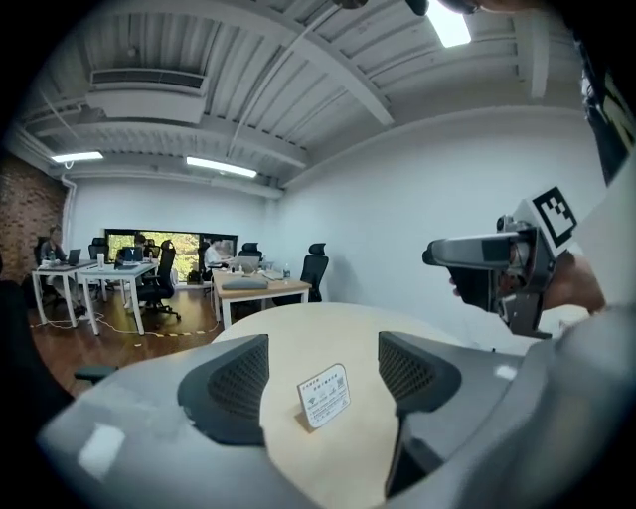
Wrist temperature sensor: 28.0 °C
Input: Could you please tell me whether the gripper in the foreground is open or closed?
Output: It is open.
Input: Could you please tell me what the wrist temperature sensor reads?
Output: 28.0 °C
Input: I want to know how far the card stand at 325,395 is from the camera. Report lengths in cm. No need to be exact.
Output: 23
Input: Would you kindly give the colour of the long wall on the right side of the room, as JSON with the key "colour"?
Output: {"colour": "white"}
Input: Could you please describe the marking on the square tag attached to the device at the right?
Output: A black-and-white blocky pattern
